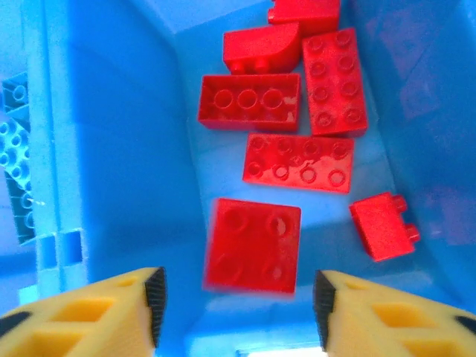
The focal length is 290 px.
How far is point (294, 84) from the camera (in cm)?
17.9
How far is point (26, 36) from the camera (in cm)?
12.3
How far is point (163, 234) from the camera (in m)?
0.149
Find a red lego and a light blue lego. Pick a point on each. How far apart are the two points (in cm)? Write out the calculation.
Red lego: pixel (308, 163), depth ≈ 16.9 cm
Light blue lego: pixel (15, 85), depth ≈ 23.7 cm
Offset across the image ≈ 23.2 cm
Depth offset = 23.7 - 16.9 = 6.8 cm
Total distance = √(offset across the image² + depth offset²) = √(23.2² + 6.8²) = 24.2 cm
